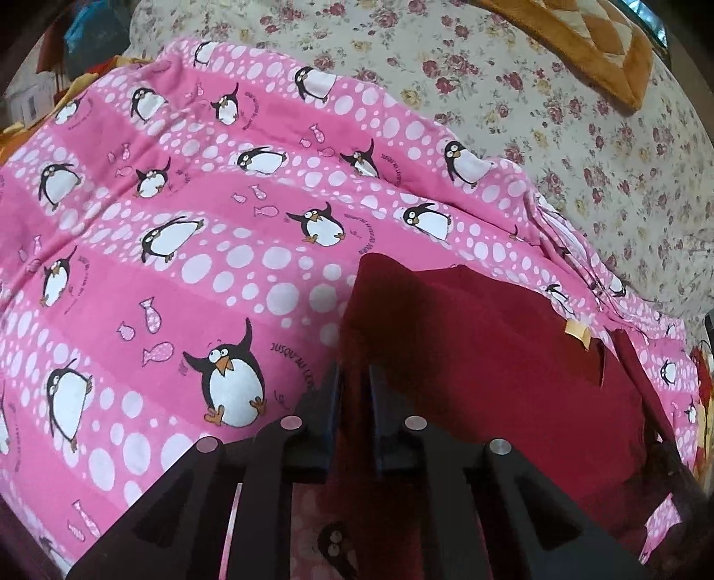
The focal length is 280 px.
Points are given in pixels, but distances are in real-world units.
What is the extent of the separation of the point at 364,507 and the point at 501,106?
39.5cm

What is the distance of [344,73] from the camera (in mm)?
247

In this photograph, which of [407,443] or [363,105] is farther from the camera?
[363,105]

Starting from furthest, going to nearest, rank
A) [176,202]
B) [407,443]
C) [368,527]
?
[176,202]
[368,527]
[407,443]

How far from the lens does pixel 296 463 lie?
0.064m

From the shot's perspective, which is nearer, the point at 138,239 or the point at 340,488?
the point at 340,488

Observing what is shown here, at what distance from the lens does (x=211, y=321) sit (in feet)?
0.464

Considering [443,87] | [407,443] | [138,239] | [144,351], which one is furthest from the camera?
[443,87]

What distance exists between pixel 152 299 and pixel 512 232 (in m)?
0.348

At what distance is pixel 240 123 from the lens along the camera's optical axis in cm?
25.8

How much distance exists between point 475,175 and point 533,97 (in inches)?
6.74

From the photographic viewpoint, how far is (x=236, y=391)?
0.409ft

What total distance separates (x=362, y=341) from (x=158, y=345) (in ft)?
0.375

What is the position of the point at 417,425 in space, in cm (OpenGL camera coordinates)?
(1.8, -3.8, -7.5)

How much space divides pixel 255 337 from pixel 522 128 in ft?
1.189

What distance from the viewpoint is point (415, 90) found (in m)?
0.246

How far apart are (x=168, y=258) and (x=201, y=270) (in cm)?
2.9

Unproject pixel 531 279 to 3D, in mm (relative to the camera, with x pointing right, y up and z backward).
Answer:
(201, 23, -271)

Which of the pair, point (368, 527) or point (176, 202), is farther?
point (176, 202)

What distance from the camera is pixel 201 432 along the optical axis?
0.350ft

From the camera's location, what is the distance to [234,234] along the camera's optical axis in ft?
0.593

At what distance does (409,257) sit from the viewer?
0.726 feet

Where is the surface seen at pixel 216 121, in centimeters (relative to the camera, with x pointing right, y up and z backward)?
(-17.0, 21.6, -24.9)
